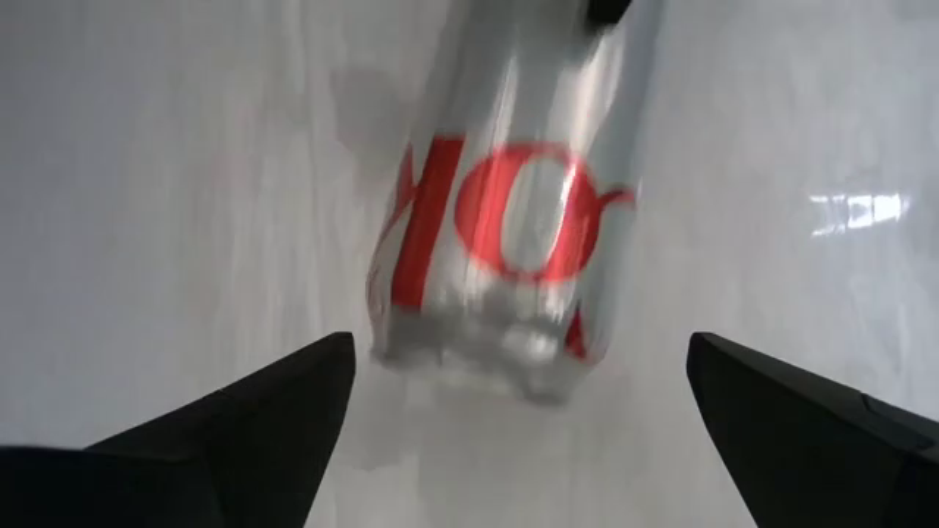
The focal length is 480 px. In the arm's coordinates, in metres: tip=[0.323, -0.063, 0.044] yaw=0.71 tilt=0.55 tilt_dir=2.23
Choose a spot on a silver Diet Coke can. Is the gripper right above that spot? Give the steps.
Silver Diet Coke can: at (493, 273)
Where the gripper would land: (517, 351)
Offset right in the picture ≈ -0.006 m
Offset up in the picture ≈ 0.014 m
Picture right, in the arm's axes = (cos(yaw), sin(yaw)) = (cos(0.71), sin(0.71)) = (0.758, 0.652)
Picture up, in the arm's axes = (-sin(yaw), cos(yaw)) = (-0.652, 0.758)
Move = offset right * picture right + offset up * picture up = -0.006 * (0.758, 0.652) + 0.014 * (-0.652, 0.758) = (-0.014, 0.007) m
Goal = tip + move = (0.323, -0.063) + (-0.014, 0.007) = (0.309, -0.056) m
Distance to move = sqrt((-0.014)^2 + 0.007^2) = 0.016 m
Lined up (within 0.02 m)? 0.016 < 0.02, so yes
